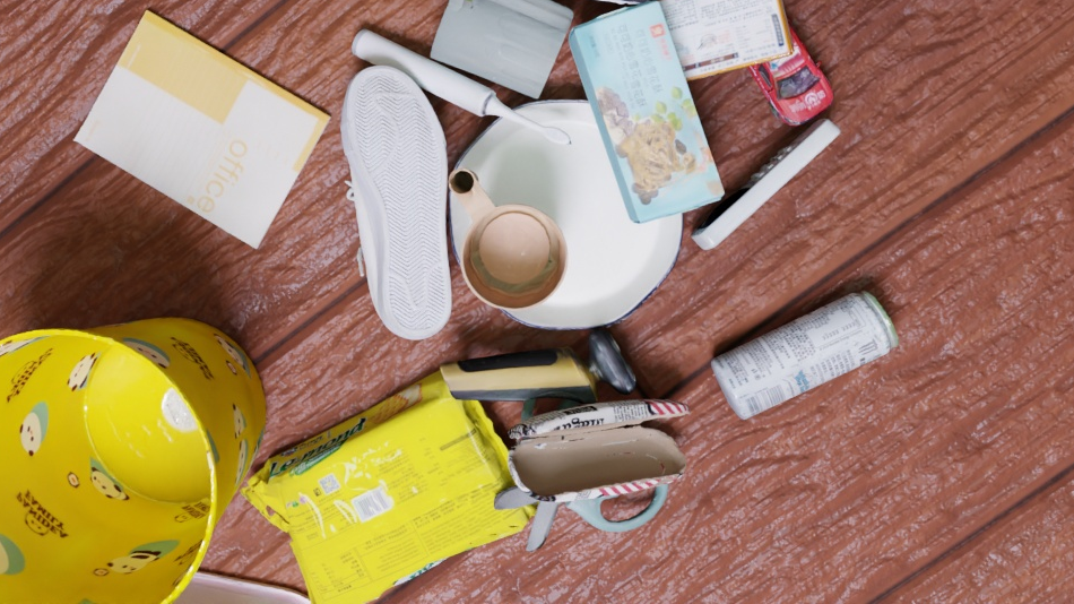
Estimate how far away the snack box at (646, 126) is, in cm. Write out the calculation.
Opposite edges: (611, 12), (680, 213)
Real size ≈ 17.8 cm
Size in the image = √((680 - 611)² + (213 - 12)²) = 213 px
Focal length ≈ 1040 px
Distance from the camera = focal length · real size / size in the image = 1040 · 17.8 / 213 = 86.9 cm
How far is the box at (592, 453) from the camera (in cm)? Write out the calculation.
Opposite edges: (508, 462), (679, 446)
Real size ≈ 14.4 cm
Size in the image = √((679 - 508)² + (462 - 446)²) = 172 px
Distance from the camera = focal length · real size / size in the image = 1040 · 14.4 / 172 = 87.1 cm
